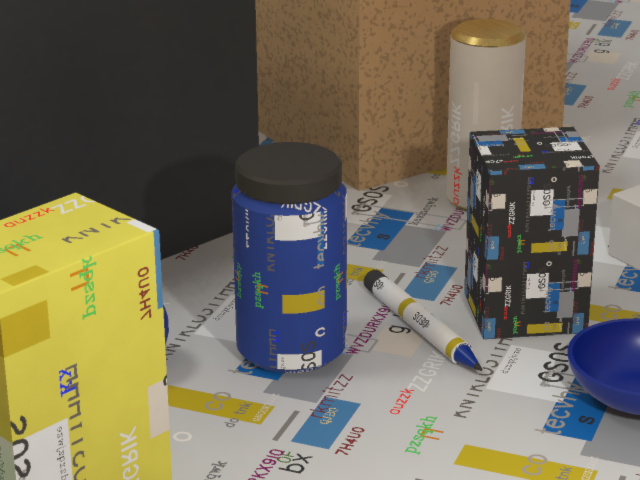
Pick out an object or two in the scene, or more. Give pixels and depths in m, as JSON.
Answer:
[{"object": "can", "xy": [481, 91], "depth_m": 1.181}, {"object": "marker", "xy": [421, 319], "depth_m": 1.051}]

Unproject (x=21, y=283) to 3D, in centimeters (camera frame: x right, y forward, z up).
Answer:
(-13.4, 74.9, -1.9)

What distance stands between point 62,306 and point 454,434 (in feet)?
0.915

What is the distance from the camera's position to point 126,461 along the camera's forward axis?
2.730ft

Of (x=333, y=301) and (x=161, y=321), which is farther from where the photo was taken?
(x=333, y=301)

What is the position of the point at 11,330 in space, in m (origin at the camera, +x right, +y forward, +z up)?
(-0.139, 0.752, -0.041)

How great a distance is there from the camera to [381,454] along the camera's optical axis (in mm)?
934

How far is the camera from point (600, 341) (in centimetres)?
101.3

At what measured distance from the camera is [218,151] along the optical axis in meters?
1.164

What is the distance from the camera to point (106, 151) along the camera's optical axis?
3.592 feet

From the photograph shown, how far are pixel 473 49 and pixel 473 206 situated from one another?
15.7cm

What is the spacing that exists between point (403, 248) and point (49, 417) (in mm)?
437

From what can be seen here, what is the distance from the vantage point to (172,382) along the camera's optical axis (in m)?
1.008

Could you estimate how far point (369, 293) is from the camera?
3.646 feet

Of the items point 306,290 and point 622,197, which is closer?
point 306,290

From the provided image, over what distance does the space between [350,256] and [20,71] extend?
0.888 feet

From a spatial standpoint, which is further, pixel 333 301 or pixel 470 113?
pixel 470 113

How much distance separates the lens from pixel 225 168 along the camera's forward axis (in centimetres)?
117.4
